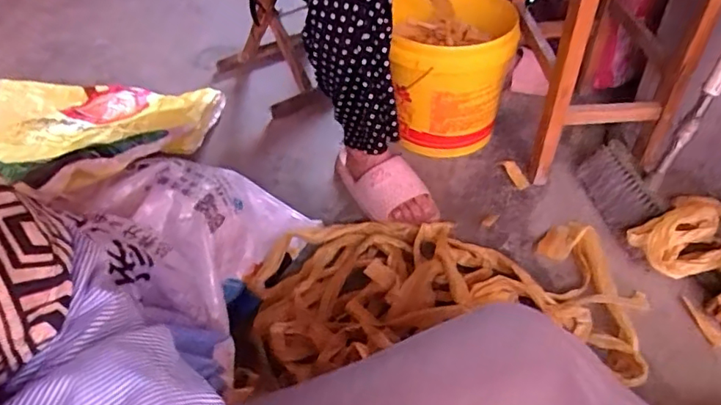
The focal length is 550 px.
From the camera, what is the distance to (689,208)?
835 millimetres

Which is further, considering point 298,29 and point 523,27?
point 298,29

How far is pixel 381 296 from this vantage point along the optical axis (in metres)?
0.791

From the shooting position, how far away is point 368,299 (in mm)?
795

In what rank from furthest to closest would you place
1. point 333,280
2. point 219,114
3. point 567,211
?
point 219,114, point 567,211, point 333,280

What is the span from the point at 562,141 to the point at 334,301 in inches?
22.13

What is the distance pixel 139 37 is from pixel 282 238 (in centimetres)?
89.2

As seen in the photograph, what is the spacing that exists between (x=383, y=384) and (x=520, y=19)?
81.1 cm

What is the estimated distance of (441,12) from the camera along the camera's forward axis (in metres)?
1.043

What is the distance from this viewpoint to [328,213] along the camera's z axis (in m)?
1.006

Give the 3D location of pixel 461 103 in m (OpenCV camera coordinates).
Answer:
(0.182, -0.177, 0.985)

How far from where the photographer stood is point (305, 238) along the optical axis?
879 millimetres

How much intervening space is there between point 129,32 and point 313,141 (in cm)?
69.2

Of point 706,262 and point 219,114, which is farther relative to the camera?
point 219,114

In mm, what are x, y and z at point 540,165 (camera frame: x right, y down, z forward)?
(327, -67, 995)

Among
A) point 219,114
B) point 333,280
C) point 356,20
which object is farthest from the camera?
point 219,114

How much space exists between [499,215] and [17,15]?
4.482 ft

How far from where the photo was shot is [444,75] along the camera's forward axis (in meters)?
0.941

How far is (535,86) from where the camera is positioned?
3.979ft

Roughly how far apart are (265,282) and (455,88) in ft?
1.515

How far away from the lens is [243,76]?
4.180ft

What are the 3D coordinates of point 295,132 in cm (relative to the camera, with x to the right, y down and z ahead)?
(-13.4, -14.4, 114.5)

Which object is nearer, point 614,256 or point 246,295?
point 246,295
